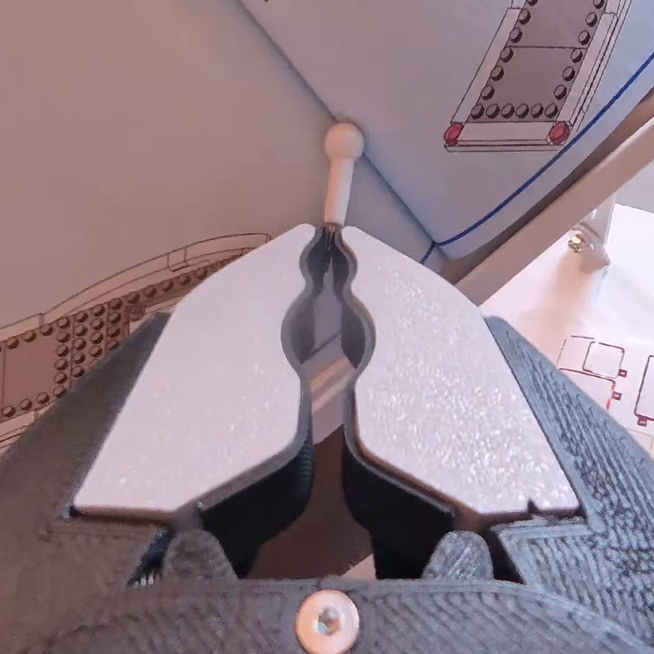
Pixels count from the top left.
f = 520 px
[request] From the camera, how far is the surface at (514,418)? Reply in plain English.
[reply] 7.8 cm, roughly.
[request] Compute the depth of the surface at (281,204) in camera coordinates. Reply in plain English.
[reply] Looks like 14.1 cm.
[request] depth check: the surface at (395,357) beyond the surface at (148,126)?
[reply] no
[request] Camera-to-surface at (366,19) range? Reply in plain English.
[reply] It's 12.1 cm away.
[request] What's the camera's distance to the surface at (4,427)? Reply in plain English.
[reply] Its depth is about 15.3 cm.
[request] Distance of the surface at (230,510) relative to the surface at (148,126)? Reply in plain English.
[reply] The distance is about 10.2 cm.
